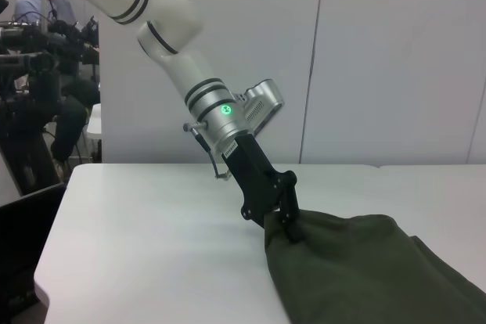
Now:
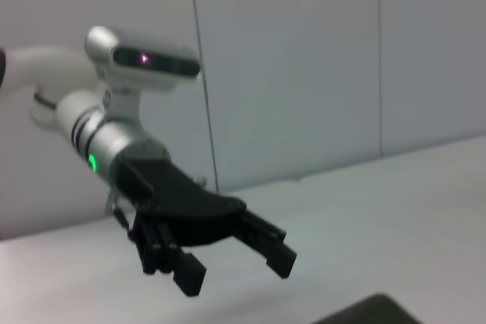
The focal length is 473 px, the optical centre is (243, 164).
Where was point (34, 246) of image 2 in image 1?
[134, 171]
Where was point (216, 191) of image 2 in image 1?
[298, 160]
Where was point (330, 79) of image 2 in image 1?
[434, 75]
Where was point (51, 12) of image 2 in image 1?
out of view
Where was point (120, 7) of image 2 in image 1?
out of view
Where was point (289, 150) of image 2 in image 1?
[377, 136]
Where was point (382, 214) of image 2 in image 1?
[460, 213]
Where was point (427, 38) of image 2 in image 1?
out of view
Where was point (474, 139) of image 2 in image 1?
out of view
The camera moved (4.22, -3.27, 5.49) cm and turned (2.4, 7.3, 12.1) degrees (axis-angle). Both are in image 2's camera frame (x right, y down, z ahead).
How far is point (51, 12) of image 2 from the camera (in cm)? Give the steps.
Match in image 1: out of view, so can't triangulate
Estimated depth: about 76.2 cm
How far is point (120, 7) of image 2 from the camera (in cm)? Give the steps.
Match in image 1: out of view, so can't triangulate
Estimated depth: about 79.3 cm
